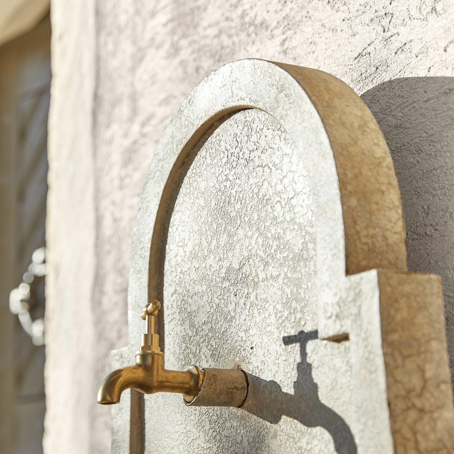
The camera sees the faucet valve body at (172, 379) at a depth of 108.5 centimetres.
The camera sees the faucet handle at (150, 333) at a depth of 111.2 centimetres.
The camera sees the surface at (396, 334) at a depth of 91.2 centimetres.
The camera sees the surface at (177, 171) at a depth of 131.0 centimetres.
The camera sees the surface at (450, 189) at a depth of 102.6 centimetres.
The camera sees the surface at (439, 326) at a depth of 94.0 centimetres.
